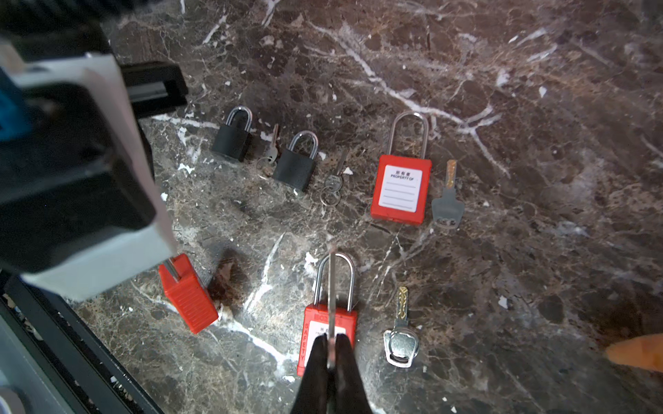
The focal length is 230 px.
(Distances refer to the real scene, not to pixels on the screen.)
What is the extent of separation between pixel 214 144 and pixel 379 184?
6.33 inches

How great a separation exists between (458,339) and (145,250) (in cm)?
19.6

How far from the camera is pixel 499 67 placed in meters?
0.195

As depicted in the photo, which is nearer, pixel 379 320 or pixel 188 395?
pixel 379 320

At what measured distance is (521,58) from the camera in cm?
19.3

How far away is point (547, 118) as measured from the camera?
182mm

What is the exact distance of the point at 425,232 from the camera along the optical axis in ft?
0.613

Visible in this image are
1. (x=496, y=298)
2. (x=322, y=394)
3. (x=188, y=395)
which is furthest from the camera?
(x=188, y=395)

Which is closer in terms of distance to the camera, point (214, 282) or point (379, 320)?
point (379, 320)

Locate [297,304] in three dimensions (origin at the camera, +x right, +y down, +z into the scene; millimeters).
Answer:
(-26, 73, 198)

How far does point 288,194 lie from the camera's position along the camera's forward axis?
0.705 ft

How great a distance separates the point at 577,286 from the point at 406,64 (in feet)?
0.681

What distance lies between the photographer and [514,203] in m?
0.177

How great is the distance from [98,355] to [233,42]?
12.95 inches

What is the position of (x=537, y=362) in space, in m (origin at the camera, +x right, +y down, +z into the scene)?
(0.143, 0.096, 0.159)

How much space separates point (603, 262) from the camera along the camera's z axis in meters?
0.161

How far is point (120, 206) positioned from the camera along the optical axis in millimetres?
60
